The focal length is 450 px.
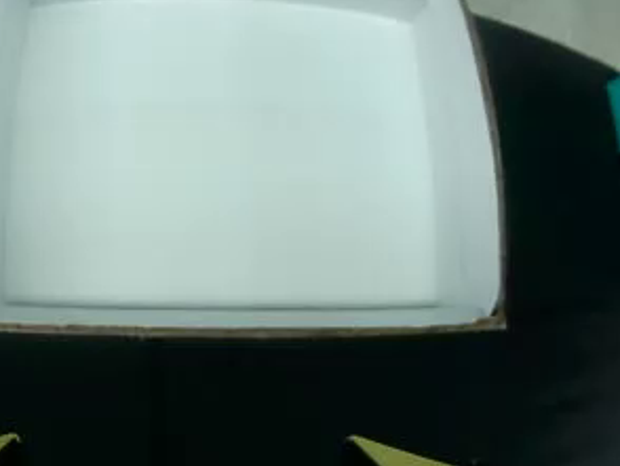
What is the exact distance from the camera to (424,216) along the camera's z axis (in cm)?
39.5

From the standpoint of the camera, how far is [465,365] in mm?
395

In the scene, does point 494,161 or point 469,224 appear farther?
point 469,224

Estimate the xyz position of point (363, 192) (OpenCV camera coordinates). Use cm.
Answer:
(4.7, -3.4, 38.0)

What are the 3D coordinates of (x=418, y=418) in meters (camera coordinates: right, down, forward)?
(0.108, 0.164, 0.378)

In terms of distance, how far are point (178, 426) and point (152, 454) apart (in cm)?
3.3

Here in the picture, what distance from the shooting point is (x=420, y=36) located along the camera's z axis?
1.317ft

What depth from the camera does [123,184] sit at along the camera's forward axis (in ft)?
1.071

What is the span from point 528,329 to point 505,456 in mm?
134

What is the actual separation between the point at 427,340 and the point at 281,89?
252mm

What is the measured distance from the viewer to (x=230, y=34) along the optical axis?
0.364 meters

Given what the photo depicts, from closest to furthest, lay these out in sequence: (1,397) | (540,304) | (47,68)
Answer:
(1,397) → (47,68) → (540,304)

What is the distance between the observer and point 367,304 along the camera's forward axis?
0.371m

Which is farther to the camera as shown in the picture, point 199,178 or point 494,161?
point 199,178

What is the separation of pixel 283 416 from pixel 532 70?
0.467m

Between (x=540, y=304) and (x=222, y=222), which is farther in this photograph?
(x=540, y=304)

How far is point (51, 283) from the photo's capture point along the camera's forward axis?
0.302 meters

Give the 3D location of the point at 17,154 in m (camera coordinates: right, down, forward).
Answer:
(-0.233, -0.071, 0.304)

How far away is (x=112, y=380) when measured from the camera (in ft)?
1.019

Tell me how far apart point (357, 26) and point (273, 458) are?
39.9 cm

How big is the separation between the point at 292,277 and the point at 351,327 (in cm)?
10.1

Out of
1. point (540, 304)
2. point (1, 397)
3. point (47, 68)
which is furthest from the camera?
point (540, 304)

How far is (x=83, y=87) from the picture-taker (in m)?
0.325
